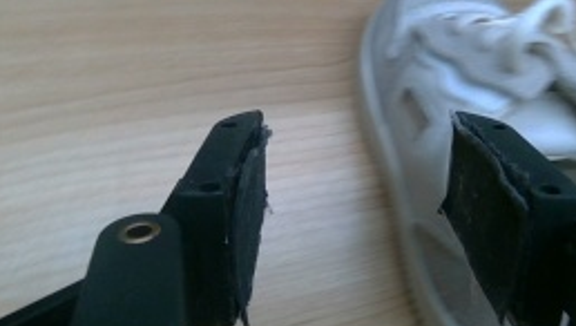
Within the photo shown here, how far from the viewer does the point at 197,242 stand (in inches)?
3.04

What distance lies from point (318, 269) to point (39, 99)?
0.430ft

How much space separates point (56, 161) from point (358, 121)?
120 millimetres

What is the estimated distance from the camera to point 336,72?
0.718 feet

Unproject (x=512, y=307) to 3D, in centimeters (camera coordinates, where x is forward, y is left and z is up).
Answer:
(7.7, -3.6, -2.3)

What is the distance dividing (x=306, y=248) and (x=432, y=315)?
47 millimetres

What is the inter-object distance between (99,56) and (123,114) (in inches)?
1.37

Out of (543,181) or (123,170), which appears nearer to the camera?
(543,181)

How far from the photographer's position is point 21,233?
0.172 m

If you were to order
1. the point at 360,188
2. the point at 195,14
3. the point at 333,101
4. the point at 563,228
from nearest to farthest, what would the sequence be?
the point at 563,228 → the point at 360,188 → the point at 333,101 → the point at 195,14

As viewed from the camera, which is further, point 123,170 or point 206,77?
point 206,77

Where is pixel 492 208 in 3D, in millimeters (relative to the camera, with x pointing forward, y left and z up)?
(84, -36, -8)

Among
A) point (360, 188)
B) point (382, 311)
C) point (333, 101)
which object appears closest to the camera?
point (382, 311)

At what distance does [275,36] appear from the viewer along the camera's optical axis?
0.227 metres

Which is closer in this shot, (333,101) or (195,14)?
(333,101)

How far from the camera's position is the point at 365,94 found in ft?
0.646

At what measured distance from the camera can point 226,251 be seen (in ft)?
0.255

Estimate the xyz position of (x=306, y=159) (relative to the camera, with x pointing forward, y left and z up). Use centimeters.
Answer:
(19.5, -0.8, 0.2)

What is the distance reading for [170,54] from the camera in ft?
0.712

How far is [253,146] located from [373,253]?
0.096 meters

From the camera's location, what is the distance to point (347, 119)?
0.206m

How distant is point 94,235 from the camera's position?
0.174 meters

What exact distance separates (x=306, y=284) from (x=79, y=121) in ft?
0.360
